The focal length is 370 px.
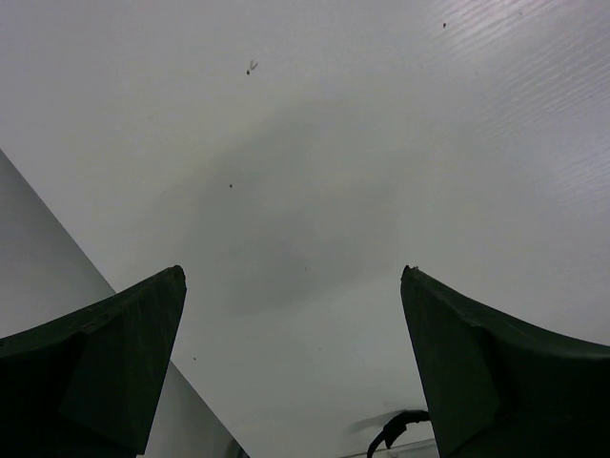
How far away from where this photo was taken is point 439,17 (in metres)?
0.24

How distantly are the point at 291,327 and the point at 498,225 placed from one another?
0.667ft

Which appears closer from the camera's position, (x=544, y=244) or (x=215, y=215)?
(x=544, y=244)

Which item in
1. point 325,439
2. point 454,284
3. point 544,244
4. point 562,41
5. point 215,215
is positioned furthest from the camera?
point 325,439

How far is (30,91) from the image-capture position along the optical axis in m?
0.32

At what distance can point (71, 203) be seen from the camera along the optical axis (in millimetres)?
359

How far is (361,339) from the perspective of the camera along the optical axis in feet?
1.14

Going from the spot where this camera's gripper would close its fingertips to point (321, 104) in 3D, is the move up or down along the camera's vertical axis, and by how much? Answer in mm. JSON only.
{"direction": "up", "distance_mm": 110}

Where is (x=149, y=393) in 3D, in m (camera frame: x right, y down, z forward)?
(-0.050, 0.051, 0.116)

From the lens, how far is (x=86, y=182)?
13.63 inches

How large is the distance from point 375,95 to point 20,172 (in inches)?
13.50

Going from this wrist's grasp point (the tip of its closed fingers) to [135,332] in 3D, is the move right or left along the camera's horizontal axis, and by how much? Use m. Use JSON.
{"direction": "left", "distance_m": 0.043}

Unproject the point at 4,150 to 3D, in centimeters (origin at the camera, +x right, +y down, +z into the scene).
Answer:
(-29.0, -7.5, 35.3)

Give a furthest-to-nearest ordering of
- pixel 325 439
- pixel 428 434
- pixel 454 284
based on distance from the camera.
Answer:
pixel 325 439 > pixel 428 434 > pixel 454 284

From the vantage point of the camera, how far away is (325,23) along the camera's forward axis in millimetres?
253

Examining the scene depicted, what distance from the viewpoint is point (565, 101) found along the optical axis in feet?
0.79

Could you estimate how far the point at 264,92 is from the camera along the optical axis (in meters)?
0.28

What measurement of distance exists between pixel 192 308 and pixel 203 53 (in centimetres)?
23.7

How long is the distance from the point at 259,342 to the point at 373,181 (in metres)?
0.20

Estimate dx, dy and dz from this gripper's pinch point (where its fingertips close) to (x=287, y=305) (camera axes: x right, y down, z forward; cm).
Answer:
(-1.3, 5.3, 20.1)

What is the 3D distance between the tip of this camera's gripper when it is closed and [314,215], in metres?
0.16

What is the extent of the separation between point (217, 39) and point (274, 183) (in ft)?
0.37

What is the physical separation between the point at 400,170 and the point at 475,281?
0.360ft

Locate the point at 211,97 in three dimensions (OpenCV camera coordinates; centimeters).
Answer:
(-7.6, -10.2, 29.0)

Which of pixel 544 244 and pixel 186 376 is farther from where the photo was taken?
pixel 186 376

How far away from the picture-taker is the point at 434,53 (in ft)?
0.81

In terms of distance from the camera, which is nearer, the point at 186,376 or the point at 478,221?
the point at 478,221
